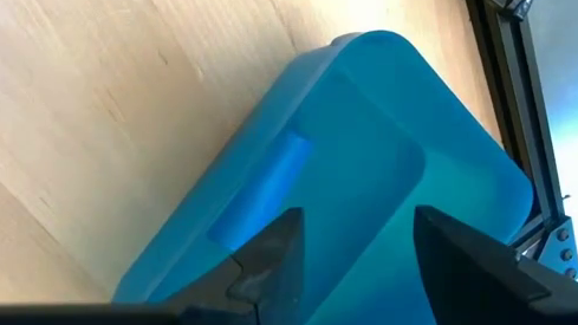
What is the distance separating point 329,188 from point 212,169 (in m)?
0.07

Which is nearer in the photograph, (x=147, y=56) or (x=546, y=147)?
(x=147, y=56)

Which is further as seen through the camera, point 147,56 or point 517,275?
point 147,56

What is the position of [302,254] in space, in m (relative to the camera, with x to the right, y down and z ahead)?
(0.003, 0.024, 0.099)

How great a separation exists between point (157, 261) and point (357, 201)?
11.3cm

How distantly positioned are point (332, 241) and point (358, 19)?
125 mm

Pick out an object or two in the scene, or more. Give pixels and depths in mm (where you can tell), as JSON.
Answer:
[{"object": "teal tray", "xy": [343, 223], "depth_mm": 227}, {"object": "blue bar", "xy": [260, 188]}]

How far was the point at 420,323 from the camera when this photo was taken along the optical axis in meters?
0.19

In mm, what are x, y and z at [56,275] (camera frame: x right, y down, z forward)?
(-110, 54, 189)

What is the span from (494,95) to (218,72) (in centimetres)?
16.6

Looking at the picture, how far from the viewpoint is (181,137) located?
0.19 metres

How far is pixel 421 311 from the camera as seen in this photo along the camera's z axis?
0.19 metres

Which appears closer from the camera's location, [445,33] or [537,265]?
[537,265]

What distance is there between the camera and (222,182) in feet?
0.54

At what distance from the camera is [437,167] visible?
225mm

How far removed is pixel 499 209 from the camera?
18.7 centimetres

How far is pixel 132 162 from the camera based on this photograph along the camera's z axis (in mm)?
184

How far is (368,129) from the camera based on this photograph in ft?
0.70
